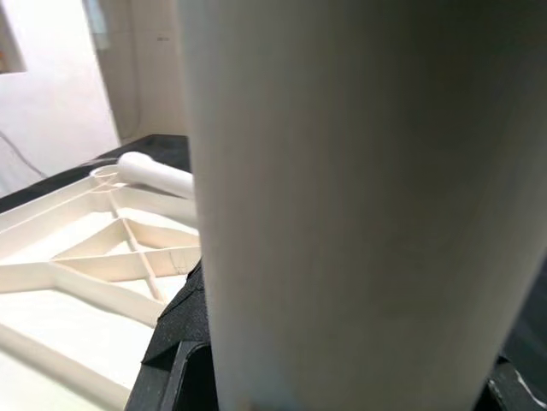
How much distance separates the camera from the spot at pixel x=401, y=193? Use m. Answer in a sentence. I'd say 0.043 meters.
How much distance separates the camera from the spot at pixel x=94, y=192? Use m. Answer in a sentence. I'd say 0.412 meters.
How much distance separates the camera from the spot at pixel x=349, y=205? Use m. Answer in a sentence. I'd say 0.045 meters.
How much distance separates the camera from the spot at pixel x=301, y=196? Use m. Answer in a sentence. I'd say 0.046 meters.
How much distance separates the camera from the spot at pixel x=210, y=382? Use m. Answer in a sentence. I'd say 0.063 meters.
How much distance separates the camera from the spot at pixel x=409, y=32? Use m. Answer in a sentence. I'd say 0.037 meters.
